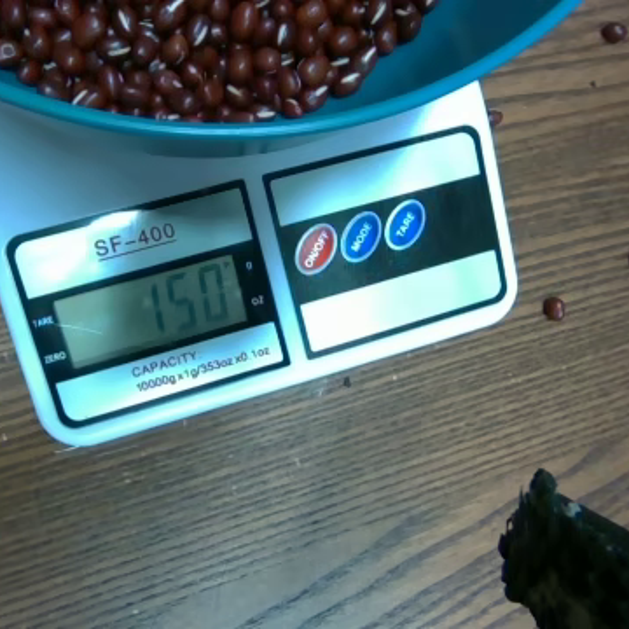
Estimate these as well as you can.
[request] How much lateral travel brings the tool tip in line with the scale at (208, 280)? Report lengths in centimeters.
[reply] 1.3 centimeters to the left
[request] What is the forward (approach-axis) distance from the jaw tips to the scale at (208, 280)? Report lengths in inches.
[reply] approx. 3.2 inches
